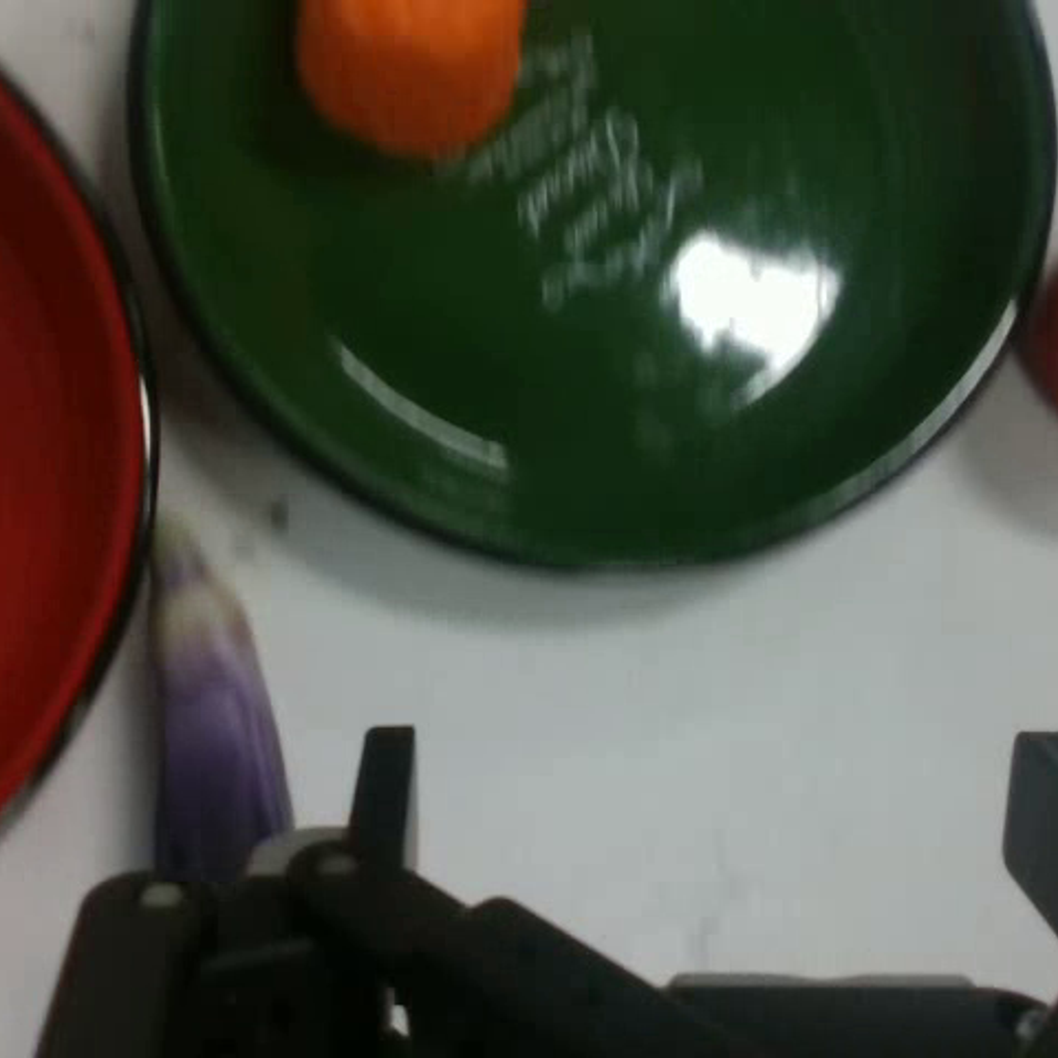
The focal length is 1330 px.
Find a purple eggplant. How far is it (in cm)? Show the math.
Position in the image: (225, 799)
Edge pixels: (160, 702), (268, 700)
Size in pixels = sqrt((268 - 160)^2 + (702 - 700)^2) = 108 px
Physical size: about 2.3 cm
Depth = focal length * physical size / size in pixels = 1330 * 2.3 / 108 = 28.3 cm
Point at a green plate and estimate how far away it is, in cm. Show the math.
Position in the image: (642, 331)
Edge pixels: (173, 283), (1034, 283)
Size in pixels = 1034 - 173 = 861 px
Physical size: about 20.7 cm
Depth = focal length * physical size / size in pixels = 1330 * 20.7 / 861 = 32.0 cm
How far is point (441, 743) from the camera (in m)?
0.328
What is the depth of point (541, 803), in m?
0.328
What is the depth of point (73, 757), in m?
0.320
